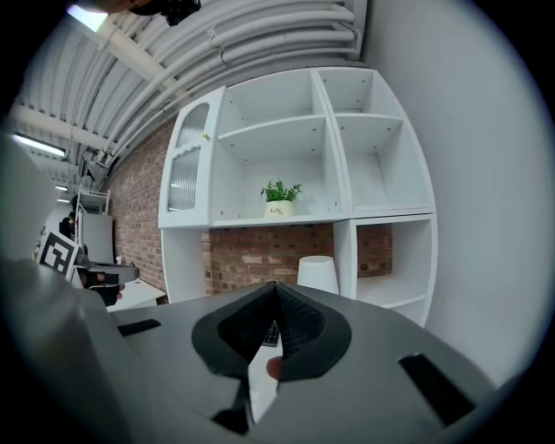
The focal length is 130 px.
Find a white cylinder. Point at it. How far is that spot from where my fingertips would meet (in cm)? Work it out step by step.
Where the fingertips would meet: pixel (269, 280), depth ≈ 10.7 cm
White cylinder: pixel (318, 272), depth ≈ 36.4 cm
Ahead = object depth - fingertip depth = 36.4 - 10.7 = 25.7 cm
Right of the fingertips ≈ 13.0 cm
Down from the fingertips ≈ 10.6 cm
Total distance = √(ahead² + right² + down²) = √(25.7² + 13.0² + 10.6²) = 30.7 cm
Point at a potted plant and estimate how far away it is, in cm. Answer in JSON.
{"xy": [279, 198], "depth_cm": 49.8}
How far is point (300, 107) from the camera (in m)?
0.569
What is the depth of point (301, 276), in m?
0.403
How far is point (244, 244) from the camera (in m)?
0.691
